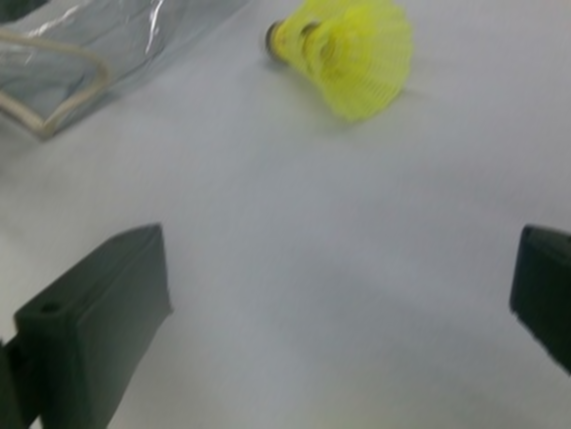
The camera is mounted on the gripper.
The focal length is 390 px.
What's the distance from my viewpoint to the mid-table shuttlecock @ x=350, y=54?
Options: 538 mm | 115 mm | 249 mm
249 mm
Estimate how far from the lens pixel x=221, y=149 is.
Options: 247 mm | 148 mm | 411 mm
247 mm
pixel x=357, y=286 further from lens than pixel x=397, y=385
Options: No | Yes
Yes
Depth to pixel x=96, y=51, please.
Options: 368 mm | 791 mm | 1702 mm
368 mm
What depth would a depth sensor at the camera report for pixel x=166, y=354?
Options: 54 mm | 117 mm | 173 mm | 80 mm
173 mm
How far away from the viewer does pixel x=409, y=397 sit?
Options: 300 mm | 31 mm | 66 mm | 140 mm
140 mm
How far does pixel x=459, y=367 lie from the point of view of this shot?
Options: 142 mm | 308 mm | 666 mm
142 mm
